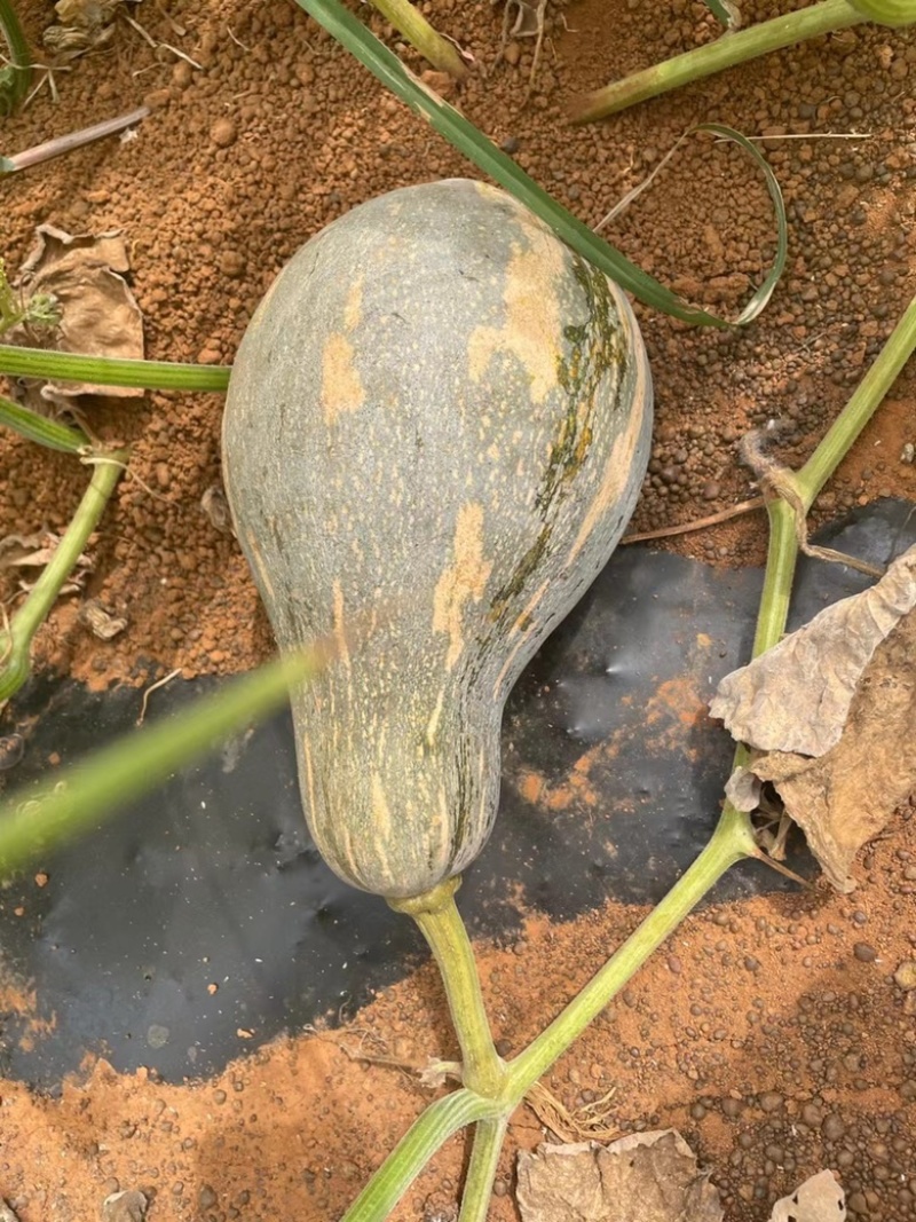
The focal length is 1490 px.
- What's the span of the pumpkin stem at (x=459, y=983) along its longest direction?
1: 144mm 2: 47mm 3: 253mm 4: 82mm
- 4
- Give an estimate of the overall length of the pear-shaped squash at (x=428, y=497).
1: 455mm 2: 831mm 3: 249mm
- 3
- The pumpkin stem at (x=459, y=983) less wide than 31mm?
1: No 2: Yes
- 2
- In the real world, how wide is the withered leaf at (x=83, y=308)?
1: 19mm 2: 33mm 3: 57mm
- 3
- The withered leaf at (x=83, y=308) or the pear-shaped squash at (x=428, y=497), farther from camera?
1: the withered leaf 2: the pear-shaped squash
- 1
